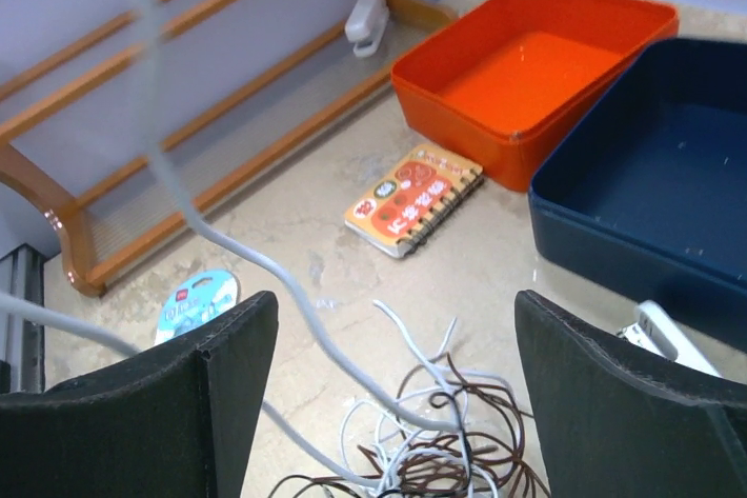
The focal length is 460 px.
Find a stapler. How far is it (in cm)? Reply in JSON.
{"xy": [367, 19], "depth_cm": 53.2}
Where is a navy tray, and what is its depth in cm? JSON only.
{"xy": [684, 187], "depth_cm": 31.7}
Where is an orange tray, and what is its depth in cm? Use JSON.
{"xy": [501, 81], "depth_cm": 46.1}
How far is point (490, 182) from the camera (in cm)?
38.2
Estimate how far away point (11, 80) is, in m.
0.474
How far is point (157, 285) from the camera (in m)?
0.444
